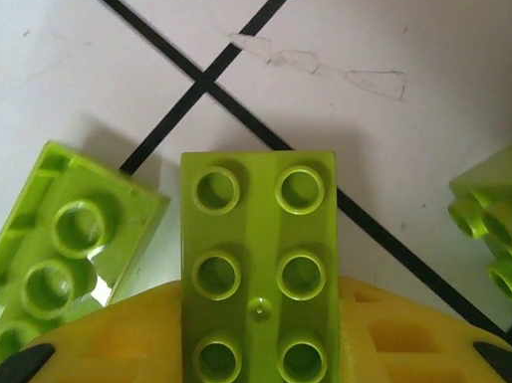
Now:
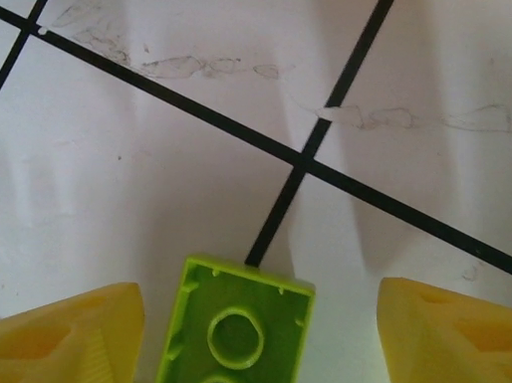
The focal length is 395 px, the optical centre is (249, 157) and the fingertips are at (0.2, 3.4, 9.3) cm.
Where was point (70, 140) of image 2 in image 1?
out of view
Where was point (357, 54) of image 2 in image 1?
out of view
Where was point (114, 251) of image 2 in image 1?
out of view
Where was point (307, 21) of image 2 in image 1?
out of view
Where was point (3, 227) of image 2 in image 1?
out of view
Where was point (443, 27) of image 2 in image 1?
out of view
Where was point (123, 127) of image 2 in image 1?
[38, 3]
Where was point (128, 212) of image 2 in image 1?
[22, 89]
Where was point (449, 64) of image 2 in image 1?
[366, 23]
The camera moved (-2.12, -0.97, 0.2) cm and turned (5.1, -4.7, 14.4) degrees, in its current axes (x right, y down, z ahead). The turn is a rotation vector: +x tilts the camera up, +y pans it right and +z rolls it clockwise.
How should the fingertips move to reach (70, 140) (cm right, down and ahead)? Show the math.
In image 1: out of view, so can't triangulate
Estimated depth ≈ 11.9 cm
Right of the camera = (x − centre x) × depth ÷ focal length = (70 − 249) × 11.9 ÷ 395 = -5.4 cm
Down from the camera = (y − centre y) × depth ÷ focal length = (140 − 157) × 11.9 ÷ 395 = -0.5 cm
Offset = (right, down, depth) − fingertips = (-5.4, -0.5, 11.9) − (0.2, 3.4, 9.3) = (-5.6, -3.9, 2.6) cm
Is that point where the fingertips would close? no
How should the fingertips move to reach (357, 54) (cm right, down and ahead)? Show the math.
In image 1: out of view, so can't triangulate
Estimated depth ≈ 10.6 cm
Right of the camera = (x − centre x) × depth ÷ focal length = (357 − 249) × 10.6 ÷ 395 = 2.9 cm
Down from the camera = (y − centre y) × depth ÷ focal length = (54 − 157) × 10.6 ÷ 395 = -2.8 cm
Offset = (right, down, depth) − fingertips = (2.9, -2.8, 10.6) − (0.2, 3.4, 9.3) = (2.7, -6.2, 1.3) cm
Is that point where the fingertips would close? no
